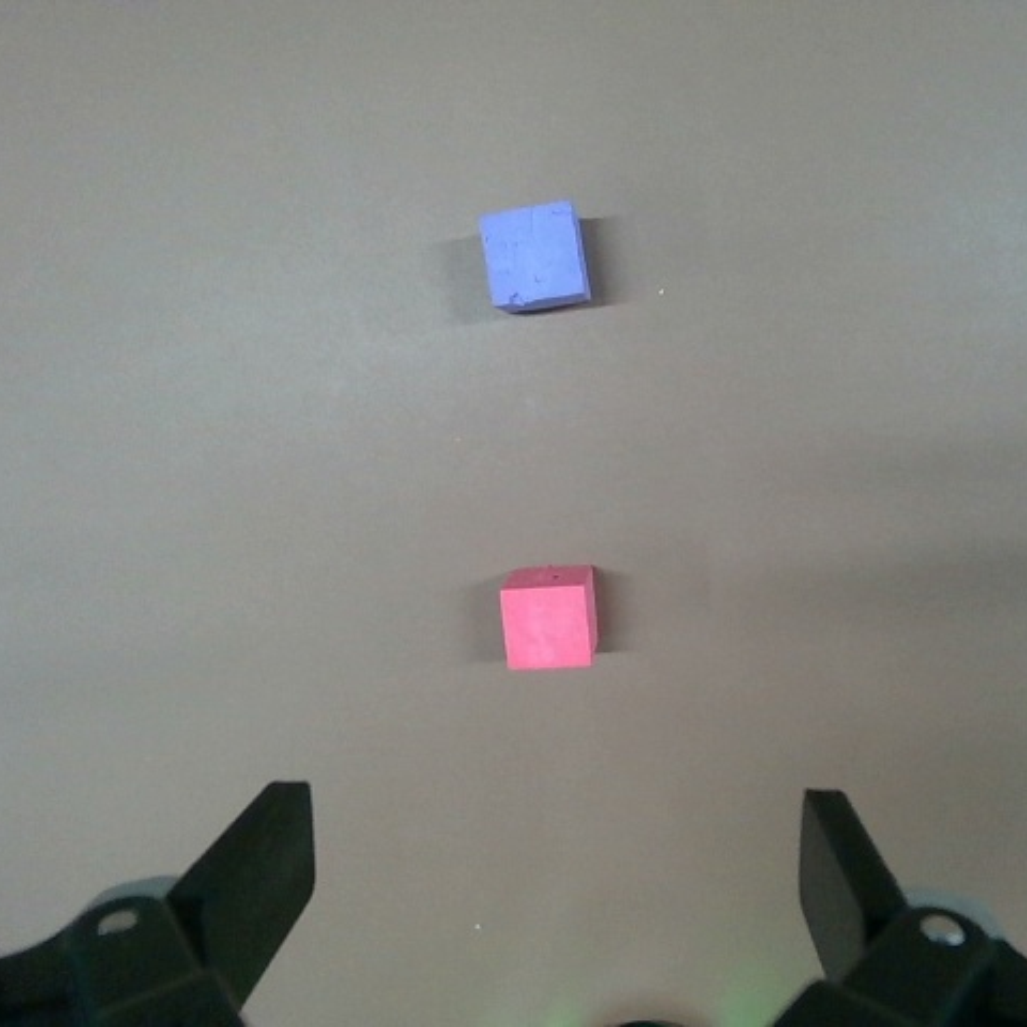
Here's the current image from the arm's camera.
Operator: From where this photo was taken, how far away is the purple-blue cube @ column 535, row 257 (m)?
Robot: I'd say 0.532 metres.
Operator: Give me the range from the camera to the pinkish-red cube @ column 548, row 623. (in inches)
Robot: The pinkish-red cube @ column 548, row 623 sits about 22.5 inches away.
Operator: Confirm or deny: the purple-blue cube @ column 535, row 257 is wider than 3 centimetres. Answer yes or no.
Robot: Yes
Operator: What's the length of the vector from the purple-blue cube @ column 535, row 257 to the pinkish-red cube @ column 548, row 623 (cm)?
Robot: Approximately 24.3 centimetres.
